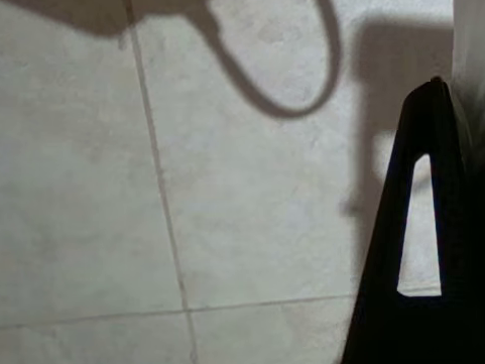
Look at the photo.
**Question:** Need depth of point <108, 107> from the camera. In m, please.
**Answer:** Roughly 0.396 m.

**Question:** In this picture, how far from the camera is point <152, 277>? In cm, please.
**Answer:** Roughly 45.9 cm.

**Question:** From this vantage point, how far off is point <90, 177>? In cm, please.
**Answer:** Roughly 42.1 cm.

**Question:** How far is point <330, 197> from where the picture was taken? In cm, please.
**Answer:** Roughly 42.2 cm.

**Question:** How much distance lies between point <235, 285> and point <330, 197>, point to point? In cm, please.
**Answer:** Roughly 9.2 cm.

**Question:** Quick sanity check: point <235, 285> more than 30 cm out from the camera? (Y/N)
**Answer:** Y.

